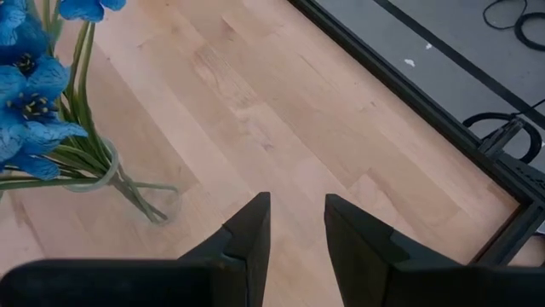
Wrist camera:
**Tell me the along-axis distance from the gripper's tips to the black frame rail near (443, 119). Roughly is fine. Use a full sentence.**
The axial distance from the jaws to the black frame rail near (443, 119) is 0.28m.

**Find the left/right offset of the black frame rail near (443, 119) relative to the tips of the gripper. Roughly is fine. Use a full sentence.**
The arm's lateral step to align the jaws with the black frame rail near (443, 119) is 0.22m to the right.

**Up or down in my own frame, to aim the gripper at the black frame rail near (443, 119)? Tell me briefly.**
You'd move down.

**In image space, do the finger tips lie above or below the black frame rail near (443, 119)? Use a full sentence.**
In the image, the finger tips are below the black frame rail near (443, 119).

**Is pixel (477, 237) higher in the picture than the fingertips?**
No.

